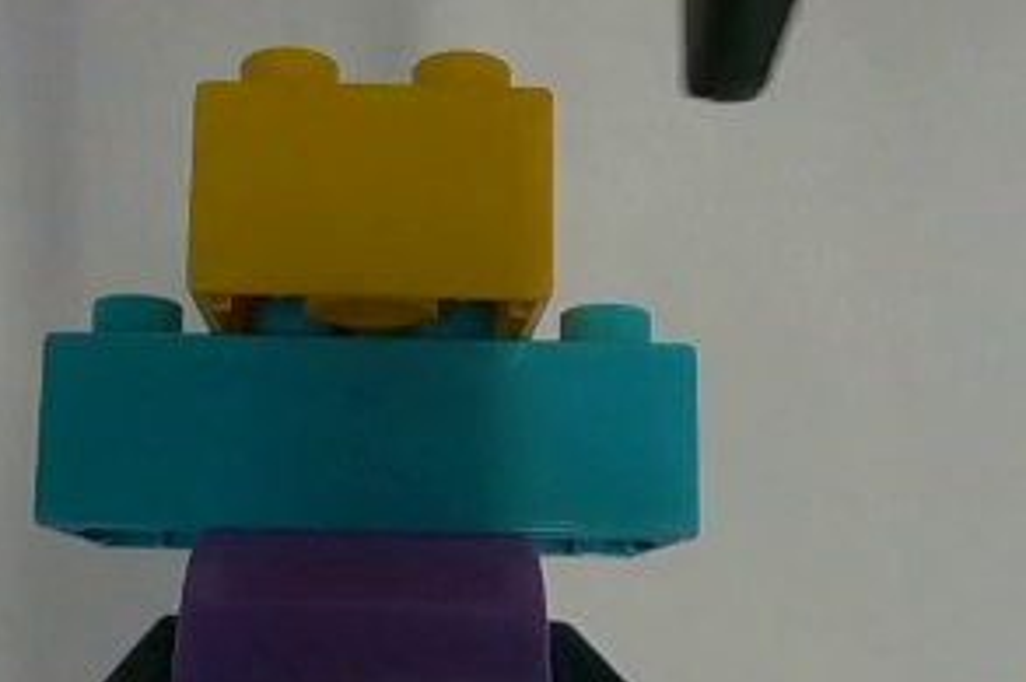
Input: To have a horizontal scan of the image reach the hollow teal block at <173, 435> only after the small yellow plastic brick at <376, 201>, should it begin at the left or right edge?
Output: right
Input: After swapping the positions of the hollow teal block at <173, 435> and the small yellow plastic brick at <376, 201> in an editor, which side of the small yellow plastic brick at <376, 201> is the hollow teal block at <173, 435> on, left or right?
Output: right
